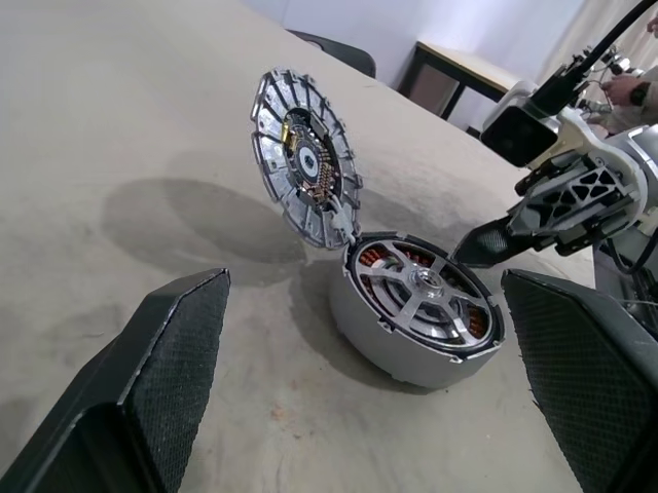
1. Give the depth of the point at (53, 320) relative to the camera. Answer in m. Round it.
0.15m
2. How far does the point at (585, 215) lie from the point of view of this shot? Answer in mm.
238mm
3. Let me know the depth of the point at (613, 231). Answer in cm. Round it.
24cm
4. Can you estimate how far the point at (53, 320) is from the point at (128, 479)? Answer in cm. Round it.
11cm
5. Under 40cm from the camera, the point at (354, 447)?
Yes
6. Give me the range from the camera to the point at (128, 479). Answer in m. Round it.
0.06m
